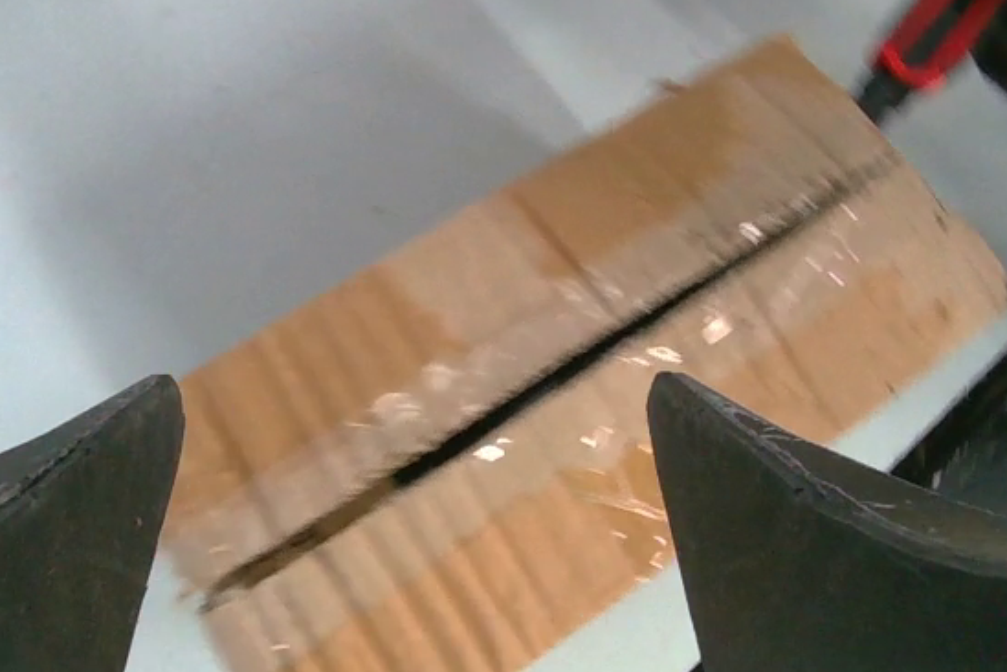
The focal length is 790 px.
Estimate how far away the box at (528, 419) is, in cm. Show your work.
Real span ≈ 28.0 cm
Edges: (203, 617), (922, 181)
Apparent span = √((922 - 203)² + (617 - 181)²) = 841 px
Depth = focal length × real span / apparent span = 790 × 28.0 / 841 = 26.3 cm
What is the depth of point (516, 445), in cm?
25.1
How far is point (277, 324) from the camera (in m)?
0.272
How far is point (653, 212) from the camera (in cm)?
27.5
